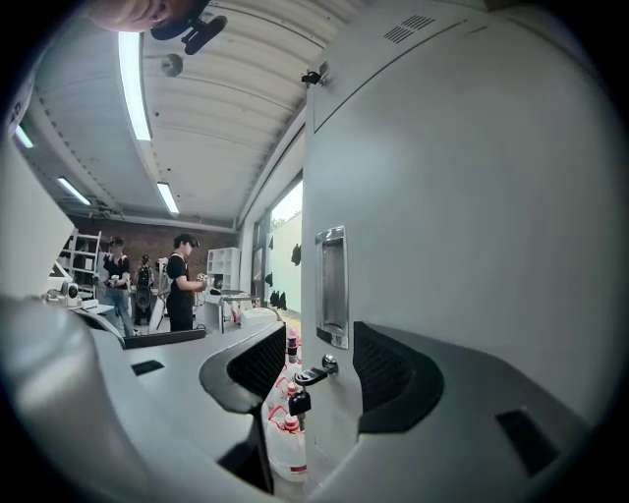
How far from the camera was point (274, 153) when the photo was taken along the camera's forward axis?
1.657 meters

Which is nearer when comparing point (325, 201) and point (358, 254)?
point (358, 254)

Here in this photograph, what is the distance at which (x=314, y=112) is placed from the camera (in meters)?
0.212

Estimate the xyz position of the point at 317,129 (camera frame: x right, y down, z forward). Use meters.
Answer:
(0.002, -0.185, 0.190)

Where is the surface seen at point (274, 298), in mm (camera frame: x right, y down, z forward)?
(-647, 739, 2212)

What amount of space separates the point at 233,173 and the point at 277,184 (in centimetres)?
83.5

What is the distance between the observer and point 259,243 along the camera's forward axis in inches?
126.11

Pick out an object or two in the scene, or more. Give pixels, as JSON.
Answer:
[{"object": "locker door", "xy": [452, 195]}]

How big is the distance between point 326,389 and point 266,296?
8.546 ft

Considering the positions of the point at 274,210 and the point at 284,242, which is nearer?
the point at 284,242

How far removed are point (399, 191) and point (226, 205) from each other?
388.1 centimetres

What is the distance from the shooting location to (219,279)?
3358 mm

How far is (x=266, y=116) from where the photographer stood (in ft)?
4.198

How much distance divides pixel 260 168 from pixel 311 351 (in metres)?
2.578

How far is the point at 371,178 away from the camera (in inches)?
4.44

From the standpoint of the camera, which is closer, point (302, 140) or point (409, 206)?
point (409, 206)

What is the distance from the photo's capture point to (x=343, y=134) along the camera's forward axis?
0.445ft

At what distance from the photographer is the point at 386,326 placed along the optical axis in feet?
0.302
